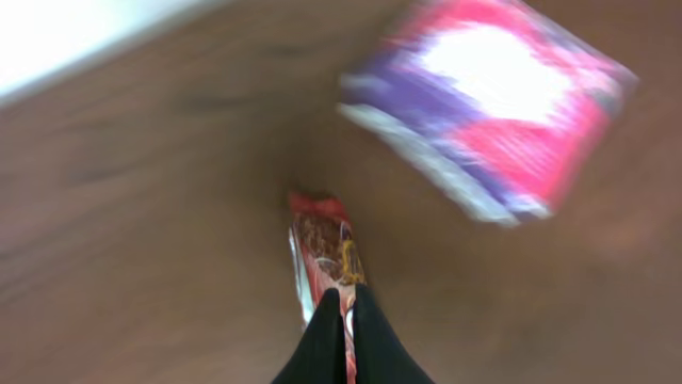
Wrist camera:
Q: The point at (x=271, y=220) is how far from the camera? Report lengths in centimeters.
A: 25.2 cm
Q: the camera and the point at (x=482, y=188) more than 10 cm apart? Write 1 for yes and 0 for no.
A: 1
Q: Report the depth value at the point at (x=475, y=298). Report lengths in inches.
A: 9.3 in
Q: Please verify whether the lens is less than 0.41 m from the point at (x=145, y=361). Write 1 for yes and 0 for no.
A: 1
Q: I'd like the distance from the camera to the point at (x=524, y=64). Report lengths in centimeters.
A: 22.1 cm
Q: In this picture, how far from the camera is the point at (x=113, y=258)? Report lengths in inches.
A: 9.6 in
